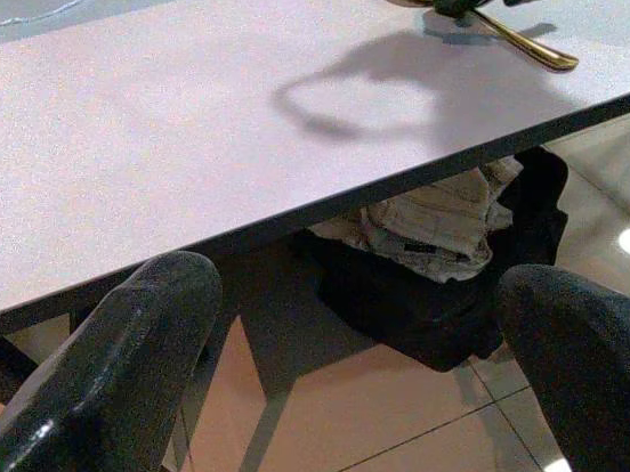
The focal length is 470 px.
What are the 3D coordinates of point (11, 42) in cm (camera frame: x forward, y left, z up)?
(39.7, 25.9, 16.6)

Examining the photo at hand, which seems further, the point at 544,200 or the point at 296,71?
the point at 544,200

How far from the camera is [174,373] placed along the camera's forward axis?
7.9 cm

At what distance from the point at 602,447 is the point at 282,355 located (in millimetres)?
883

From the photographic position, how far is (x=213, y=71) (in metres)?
0.320

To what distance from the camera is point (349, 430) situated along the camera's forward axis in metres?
0.821

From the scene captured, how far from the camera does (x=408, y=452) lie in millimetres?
789

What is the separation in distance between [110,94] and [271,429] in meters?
0.689

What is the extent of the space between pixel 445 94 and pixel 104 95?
225 mm

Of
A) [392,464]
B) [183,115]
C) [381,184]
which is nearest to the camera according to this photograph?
[381,184]

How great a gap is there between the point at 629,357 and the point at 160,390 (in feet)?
0.229

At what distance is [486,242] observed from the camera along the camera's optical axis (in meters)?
0.836

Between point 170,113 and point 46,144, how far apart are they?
77 mm

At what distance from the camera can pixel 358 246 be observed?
88.9 centimetres

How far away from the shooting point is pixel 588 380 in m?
0.073

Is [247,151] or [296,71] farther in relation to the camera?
[296,71]

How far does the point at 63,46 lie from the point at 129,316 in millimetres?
395

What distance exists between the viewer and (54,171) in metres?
0.264

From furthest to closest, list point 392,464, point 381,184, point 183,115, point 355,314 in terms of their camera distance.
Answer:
point 355,314 > point 392,464 > point 183,115 > point 381,184

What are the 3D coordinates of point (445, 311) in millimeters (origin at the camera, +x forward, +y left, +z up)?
(796, -225, -131)

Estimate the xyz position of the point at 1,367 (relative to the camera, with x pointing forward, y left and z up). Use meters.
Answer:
(0.284, 0.192, -0.081)

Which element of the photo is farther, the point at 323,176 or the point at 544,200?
the point at 544,200

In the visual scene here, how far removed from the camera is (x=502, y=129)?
0.250m
